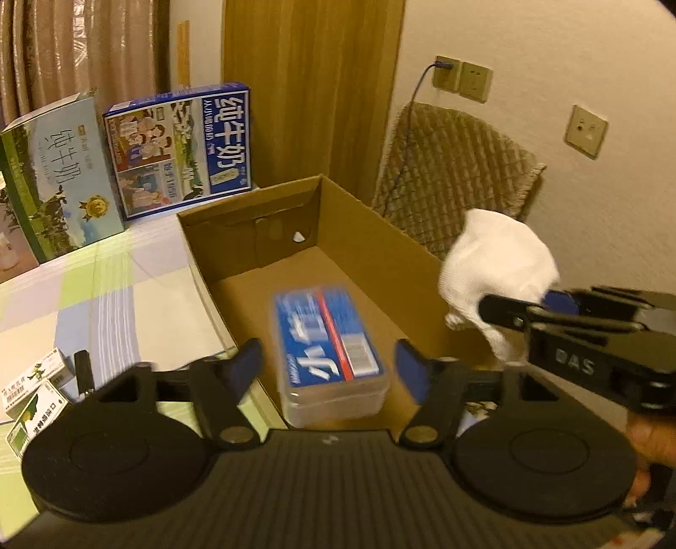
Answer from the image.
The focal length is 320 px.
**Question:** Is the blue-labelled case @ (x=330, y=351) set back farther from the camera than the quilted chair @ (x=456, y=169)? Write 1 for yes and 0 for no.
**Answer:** 0

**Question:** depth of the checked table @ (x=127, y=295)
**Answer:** 41 centimetres.

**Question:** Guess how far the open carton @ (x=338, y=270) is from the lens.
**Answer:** 49 centimetres.

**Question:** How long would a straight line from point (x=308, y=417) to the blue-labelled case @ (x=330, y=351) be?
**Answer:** 4 centimetres.

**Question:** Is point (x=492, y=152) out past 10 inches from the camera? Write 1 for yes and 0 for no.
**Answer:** 1

